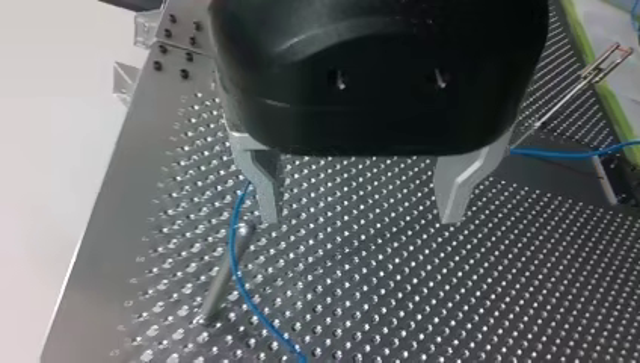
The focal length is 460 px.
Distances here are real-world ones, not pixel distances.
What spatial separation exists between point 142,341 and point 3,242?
0.138m

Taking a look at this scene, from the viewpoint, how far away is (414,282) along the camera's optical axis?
0.497 m

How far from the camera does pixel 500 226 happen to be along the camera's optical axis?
0.591 metres

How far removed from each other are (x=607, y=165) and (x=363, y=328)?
22.16 inches

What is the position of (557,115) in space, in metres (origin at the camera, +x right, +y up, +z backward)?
(0.402, 0.138, -0.796)

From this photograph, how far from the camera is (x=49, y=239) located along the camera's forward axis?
38.3 cm

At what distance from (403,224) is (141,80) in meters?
0.334

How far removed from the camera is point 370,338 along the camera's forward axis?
442 mm

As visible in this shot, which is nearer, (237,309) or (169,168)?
(237,309)

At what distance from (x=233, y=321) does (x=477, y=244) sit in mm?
314

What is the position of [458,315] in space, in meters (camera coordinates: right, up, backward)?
(0.143, -0.128, -0.494)

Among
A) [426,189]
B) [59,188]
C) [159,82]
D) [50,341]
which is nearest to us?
[50,341]

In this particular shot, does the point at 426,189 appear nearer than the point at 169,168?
No

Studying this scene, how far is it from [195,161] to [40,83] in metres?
0.176

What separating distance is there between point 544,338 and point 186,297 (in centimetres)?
39.2

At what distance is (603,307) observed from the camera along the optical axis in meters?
0.580

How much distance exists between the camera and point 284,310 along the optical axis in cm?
42.1

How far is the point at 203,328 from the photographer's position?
386 mm

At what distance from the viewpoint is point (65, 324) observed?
0.351 m

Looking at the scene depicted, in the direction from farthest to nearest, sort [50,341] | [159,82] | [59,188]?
[159,82] > [59,188] > [50,341]

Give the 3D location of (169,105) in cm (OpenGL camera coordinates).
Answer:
(-16.9, 9.9, -50.0)

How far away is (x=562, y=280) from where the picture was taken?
1.901 ft

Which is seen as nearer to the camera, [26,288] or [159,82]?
[26,288]
